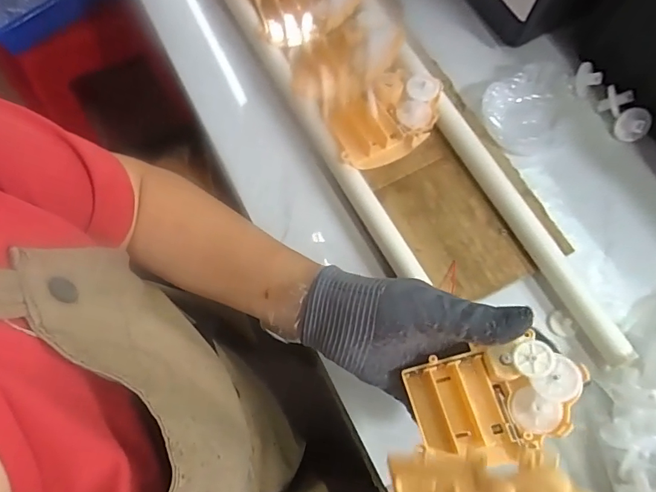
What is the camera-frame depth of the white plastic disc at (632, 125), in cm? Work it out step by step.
Edge pixels: (613, 124), (651, 124)
Actual size parallel to the image plane ≈ 3.4 cm
Apparent size = 651 - 613 = 38 px
Focal length ≈ 450 px
Depth = focal length × actual size / apparent size = 450 × 3.4 / 38 = 40.3 cm
